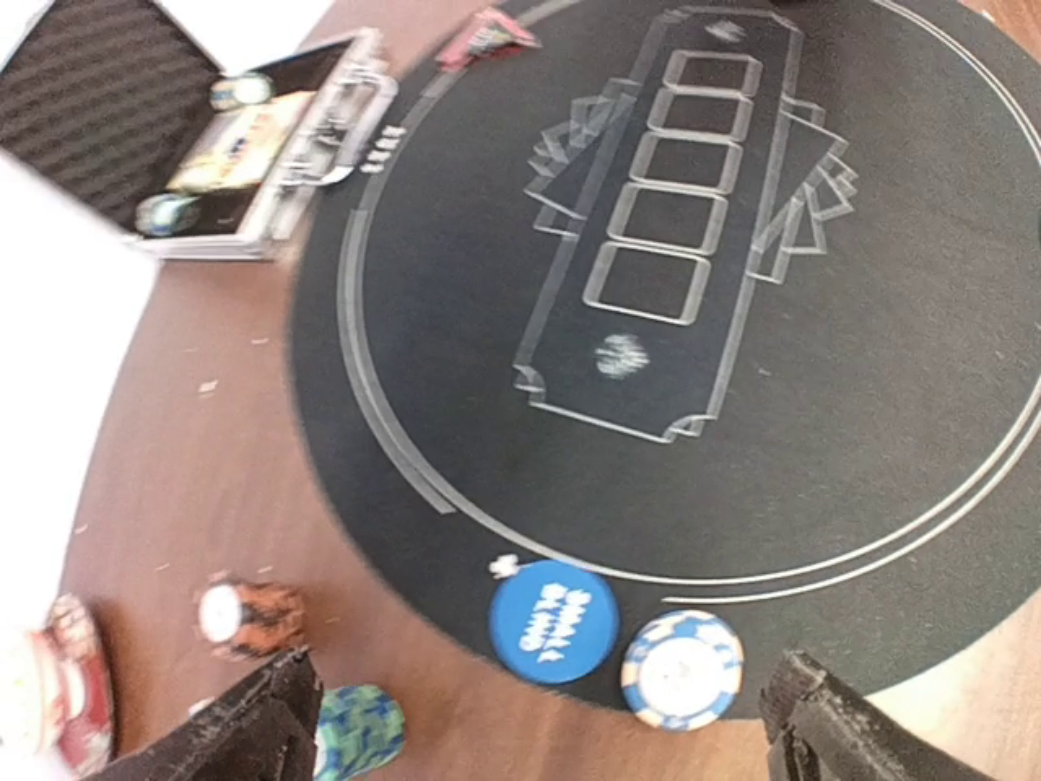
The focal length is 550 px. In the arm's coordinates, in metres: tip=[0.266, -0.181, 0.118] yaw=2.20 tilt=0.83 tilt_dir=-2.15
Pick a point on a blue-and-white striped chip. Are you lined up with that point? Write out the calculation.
Blue-and-white striped chip: pixel (682, 667)
Going straight down, the gripper lands at: (641, 643)
Error right in the image ≈ 0.014 m
Error up in the image ≈ -0.009 m
Image right, in the arm's axes = (cos(yaw), sin(yaw)) = (cos(2.20), sin(2.20)) = (-0.589, 0.808)
Image up, in the arm's axes = (-sin(yaw), cos(yaw)) = (-0.808, -0.589)
Move = error right × image right + error up × image up = 0.014 × (-0.589, 0.808) + (-0.009) × (-0.808, -0.589) = (-0.001, 0.017) m
Target = tip + move = (0.266, -0.181) + (-0.001, 0.017) = (0.265, -0.164) m
Distance to move = √((-0.001)² + 0.017²) = 0.017 m
Lined up (within 0.02 m)? 0.017 < 0.02, so yes
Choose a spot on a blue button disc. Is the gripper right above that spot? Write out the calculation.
Blue button disc: pixel (553, 619)
Going straight down, the gripper lands at: (641, 643)
Error right in the image ≈ -0.035 m
Error up in the image ≈ 0.009 m
Image right, in the arm's axes = (cos(yaw), sin(yaw)) = (cos(2.20), sin(2.20)) = (-0.589, 0.808)
Image up, in the arm's axes = (-sin(yaw), cos(yaw)) = (-0.808, -0.589)
Move = error right × image right + error up × image up = -0.035 × (-0.589, 0.808) + 0.009 × (-0.808, -0.589) = (0.013, -0.034) m
Target = tip + move = (0.266, -0.181) + (0.013, -0.034) = (0.279, -0.215) m
Distance to move = √(0.013² + (-0.034)²) = 0.036 m
Lined up (within 0.02 m)? 0.036 ≥ 0.02, so no
